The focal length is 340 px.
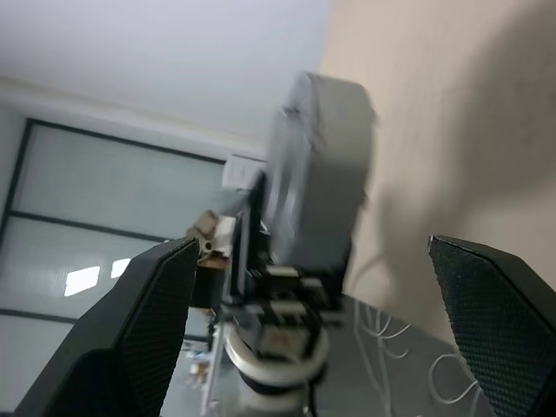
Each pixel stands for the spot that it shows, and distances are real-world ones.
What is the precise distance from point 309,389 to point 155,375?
0.170 meters

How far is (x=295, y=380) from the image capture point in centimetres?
19.9

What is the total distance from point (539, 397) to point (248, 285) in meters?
0.125

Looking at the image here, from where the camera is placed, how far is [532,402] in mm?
66

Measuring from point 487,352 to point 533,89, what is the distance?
0.154m

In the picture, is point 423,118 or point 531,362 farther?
point 423,118

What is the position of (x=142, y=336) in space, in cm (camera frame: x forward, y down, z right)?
(6.3, 2.4, -2.4)

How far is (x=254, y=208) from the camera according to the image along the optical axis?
0.616 feet

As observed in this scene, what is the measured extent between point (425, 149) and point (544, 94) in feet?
0.306

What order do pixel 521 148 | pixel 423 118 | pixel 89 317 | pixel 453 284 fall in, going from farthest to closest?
pixel 423 118
pixel 521 148
pixel 453 284
pixel 89 317

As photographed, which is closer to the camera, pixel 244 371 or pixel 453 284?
pixel 453 284

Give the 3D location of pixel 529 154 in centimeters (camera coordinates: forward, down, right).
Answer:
(16.1, -2.6, 12.2)

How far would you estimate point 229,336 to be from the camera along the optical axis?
0.196 metres

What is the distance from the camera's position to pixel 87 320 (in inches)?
2.42

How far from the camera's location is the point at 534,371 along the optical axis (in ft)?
0.205

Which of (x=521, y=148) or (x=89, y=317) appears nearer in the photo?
(x=89, y=317)

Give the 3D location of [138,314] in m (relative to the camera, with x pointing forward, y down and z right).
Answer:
(0.062, 0.019, -0.024)

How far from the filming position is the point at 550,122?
0.507ft

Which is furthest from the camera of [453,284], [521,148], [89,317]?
[521,148]

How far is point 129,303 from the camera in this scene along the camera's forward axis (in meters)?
0.063

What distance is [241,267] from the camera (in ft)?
0.585

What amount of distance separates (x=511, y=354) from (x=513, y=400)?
0.033ft

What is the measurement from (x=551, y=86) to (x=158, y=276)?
0.191m
